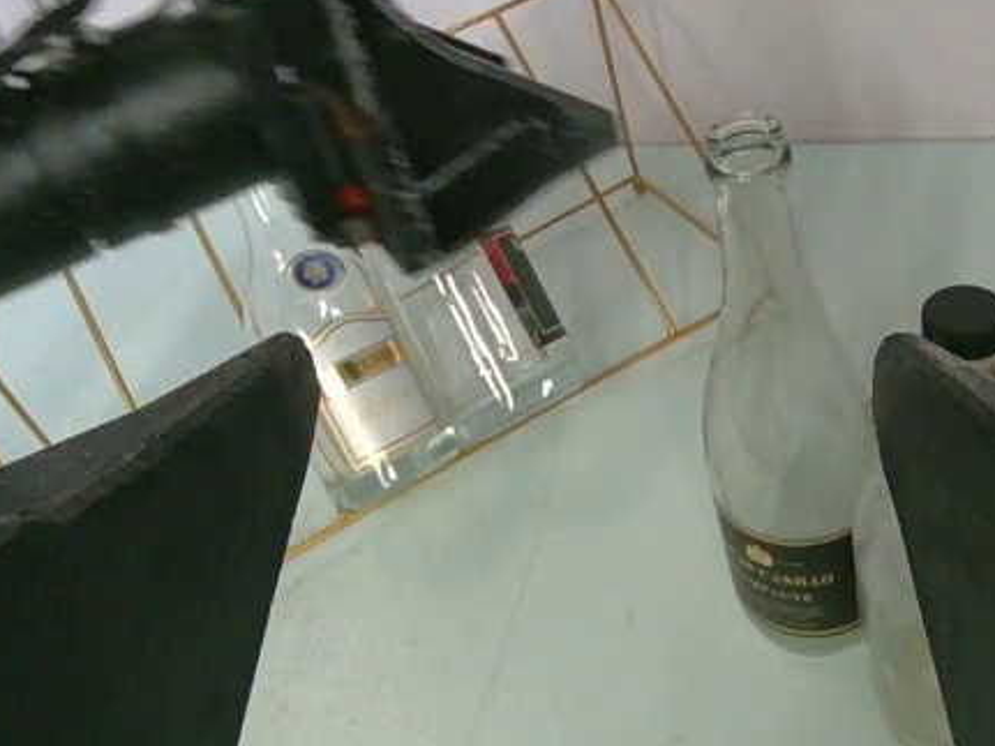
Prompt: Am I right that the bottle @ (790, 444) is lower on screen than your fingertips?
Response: yes

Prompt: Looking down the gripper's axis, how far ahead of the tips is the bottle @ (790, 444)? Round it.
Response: 12 cm

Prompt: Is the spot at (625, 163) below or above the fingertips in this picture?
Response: above

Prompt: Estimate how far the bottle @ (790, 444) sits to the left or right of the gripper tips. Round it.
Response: 9 cm right

